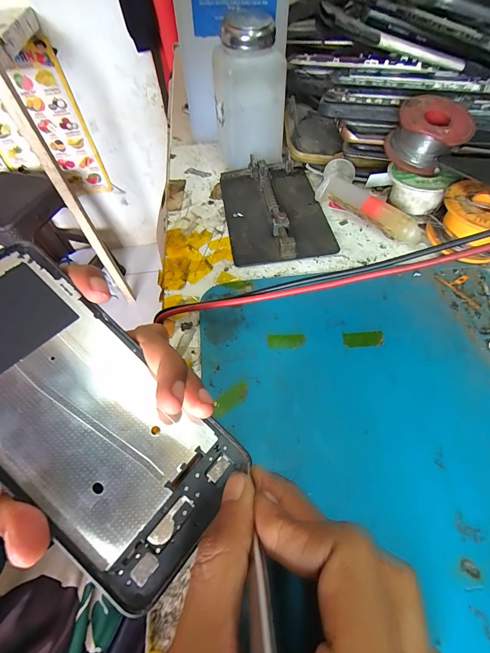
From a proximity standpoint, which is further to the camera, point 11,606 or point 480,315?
point 11,606

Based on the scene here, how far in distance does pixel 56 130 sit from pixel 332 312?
1.421 metres

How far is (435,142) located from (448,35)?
8.8cm

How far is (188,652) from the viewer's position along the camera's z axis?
0.082m

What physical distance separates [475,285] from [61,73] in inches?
54.86

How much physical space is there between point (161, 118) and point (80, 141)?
329 mm

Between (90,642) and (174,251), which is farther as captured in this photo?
(90,642)

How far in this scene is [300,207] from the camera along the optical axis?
10.07 inches

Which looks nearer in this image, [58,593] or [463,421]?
[463,421]

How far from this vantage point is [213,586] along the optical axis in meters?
0.092

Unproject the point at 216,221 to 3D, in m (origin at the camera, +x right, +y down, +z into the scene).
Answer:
(-0.024, -0.088, 0.255)

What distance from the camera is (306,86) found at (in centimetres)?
34.2

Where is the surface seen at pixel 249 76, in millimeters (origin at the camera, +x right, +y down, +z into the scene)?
(4, -190, 232)

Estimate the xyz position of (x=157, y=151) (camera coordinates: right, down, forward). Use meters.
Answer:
(-0.374, -0.748, 1.307)

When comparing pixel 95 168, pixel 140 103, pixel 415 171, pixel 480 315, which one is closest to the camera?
pixel 480 315

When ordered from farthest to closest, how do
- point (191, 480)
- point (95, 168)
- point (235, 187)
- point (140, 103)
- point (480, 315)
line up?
point (95, 168) → point (140, 103) → point (235, 187) → point (480, 315) → point (191, 480)

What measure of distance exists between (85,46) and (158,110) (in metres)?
0.272

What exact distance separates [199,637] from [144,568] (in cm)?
4.6

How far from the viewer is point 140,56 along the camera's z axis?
1.006 metres

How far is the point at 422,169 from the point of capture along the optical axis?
23.1cm

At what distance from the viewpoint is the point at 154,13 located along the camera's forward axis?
94.3 centimetres

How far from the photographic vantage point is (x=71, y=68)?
3.350ft

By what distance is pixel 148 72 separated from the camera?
1058mm
